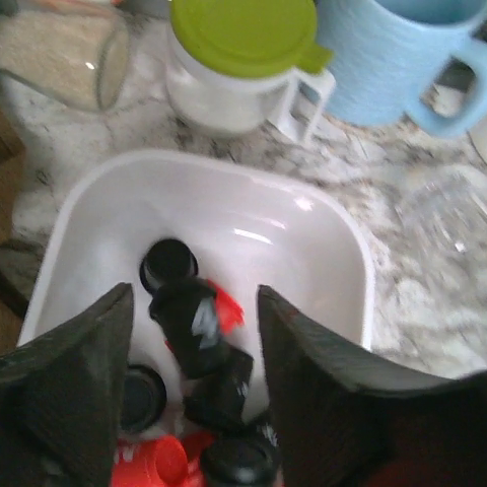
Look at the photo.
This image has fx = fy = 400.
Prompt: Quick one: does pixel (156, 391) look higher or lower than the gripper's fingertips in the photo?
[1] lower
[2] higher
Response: [1]

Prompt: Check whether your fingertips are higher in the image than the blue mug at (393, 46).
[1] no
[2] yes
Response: [1]

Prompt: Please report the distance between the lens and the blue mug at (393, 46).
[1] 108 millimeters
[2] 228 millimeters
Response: [2]

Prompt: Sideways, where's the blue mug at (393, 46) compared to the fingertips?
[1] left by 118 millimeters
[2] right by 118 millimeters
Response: [2]

